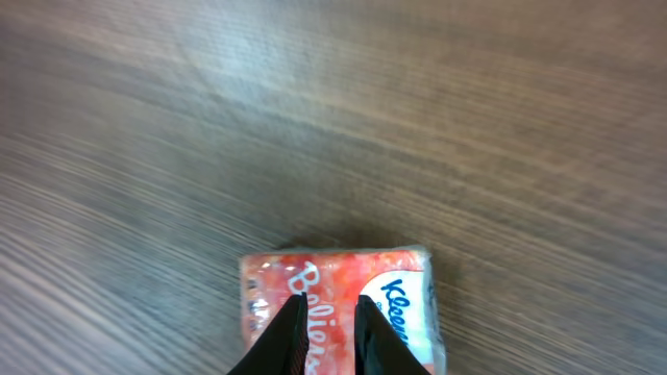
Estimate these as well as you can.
[request] The gripper must shift which way to line up with the packet, left or right?
[reply] right
[request] How far does the arm still need to advance before the fingertips are even with the packet?
[reply] roughly 2.2 cm
